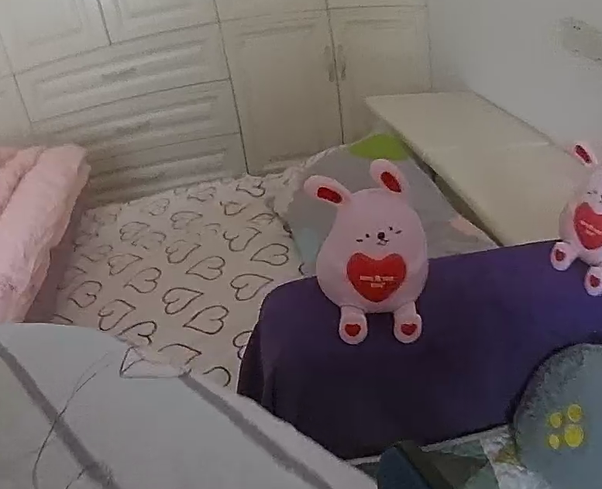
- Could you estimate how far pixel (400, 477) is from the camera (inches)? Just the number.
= 3.9
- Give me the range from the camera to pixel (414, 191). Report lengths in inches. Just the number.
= 38.2
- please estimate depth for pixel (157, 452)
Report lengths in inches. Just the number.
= 7.8
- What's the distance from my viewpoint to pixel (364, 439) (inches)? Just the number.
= 19.9
